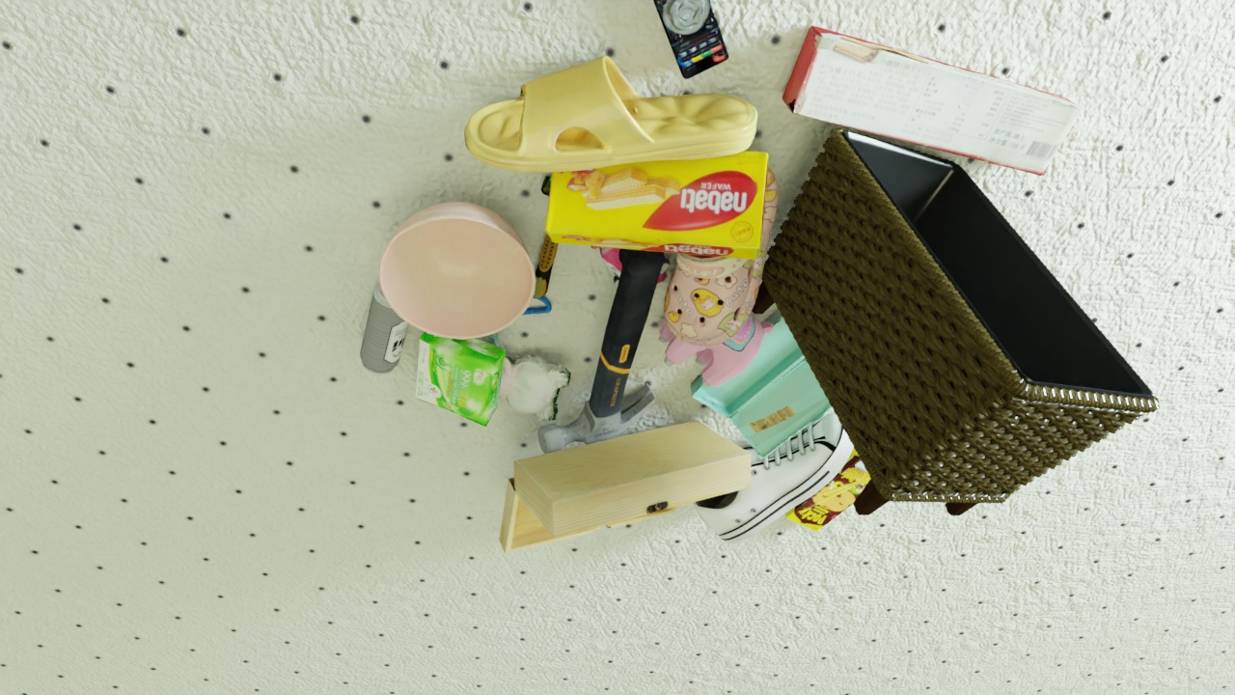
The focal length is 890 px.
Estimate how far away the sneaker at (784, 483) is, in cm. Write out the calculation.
Opposite edges: (700, 516), (847, 434)
True span across the view ~ 21.6 cm
Span in the image = sqrt((847 - 700)**2 + (516 - 434)**2) = 168 px
Distance from the camera = focal length * true span / span in the image = 890 * 21.6 / 168 = 114.4 cm
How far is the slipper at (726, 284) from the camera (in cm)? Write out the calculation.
Opposite edges: (769, 171), (732, 337)
True span across the view ~ 16.7 cm
Span in the image = sqrt((769 - 732)**2 + (337 - 171)**2) = 170 px
Distance from the camera = focal length * true span / span in the image = 890 * 16.7 / 170 = 87.4 cm
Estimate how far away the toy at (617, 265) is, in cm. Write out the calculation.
Opposite edges: (600, 257), (669, 263)
True span across the view ~ 7.2 cm
Span in the image = sqrt((669 - 600)**2 + (263 - 257)**2) = 69 px
Distance from the camera = focal length * true span / span in the image = 890 * 7.2 / 69 = 92.9 cm
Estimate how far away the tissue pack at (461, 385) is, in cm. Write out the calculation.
Opposite edges: (483, 338), (483, 425)
True span across the view ~ 9.9 cm
Span in the image = 425 - 338 = 87 px
Distance from the camera = focal length * true span / span in the image = 890 * 9.9 / 87 = 101.3 cm
